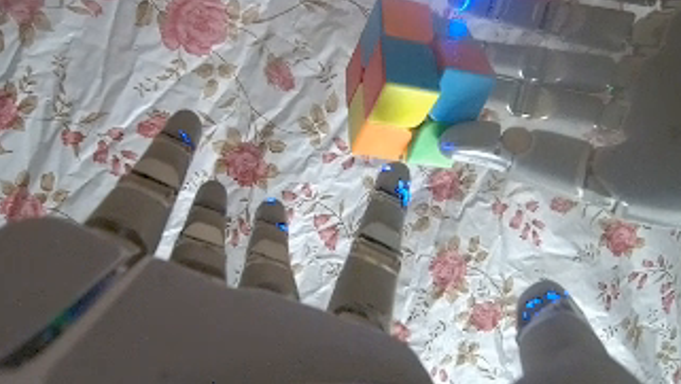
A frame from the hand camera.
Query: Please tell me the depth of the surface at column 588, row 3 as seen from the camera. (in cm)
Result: 24.9 centimeters
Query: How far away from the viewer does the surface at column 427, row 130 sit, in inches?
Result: 8.2 inches
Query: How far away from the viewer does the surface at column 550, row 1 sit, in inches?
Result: 10.0 inches
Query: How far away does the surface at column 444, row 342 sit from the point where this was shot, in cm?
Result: 73.1 centimeters
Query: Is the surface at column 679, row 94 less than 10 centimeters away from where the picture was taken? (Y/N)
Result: N
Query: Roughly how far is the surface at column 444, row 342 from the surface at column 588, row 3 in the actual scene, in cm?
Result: 56.9 centimeters
